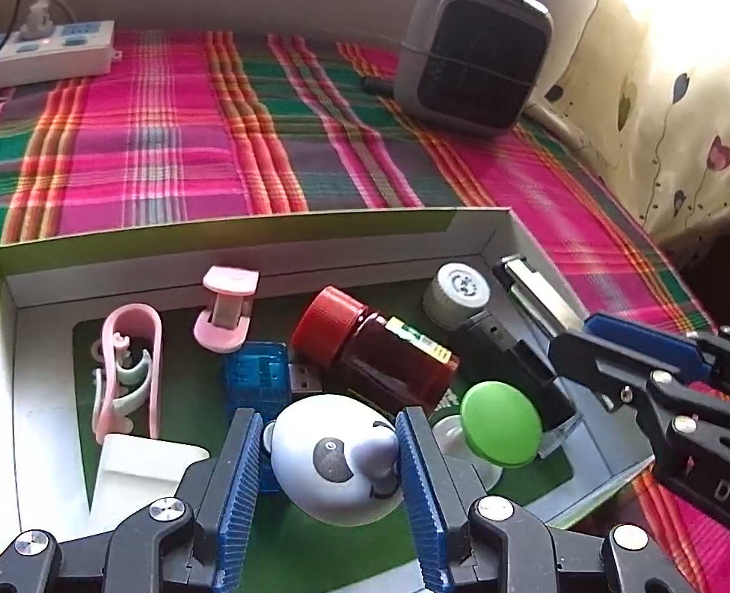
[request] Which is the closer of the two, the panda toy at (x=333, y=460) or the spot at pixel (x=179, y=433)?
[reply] The panda toy at (x=333, y=460).
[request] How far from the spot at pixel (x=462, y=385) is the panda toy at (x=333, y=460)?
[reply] Roughly 97 millimetres.
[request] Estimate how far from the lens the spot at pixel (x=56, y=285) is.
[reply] Roughly 149 millimetres.
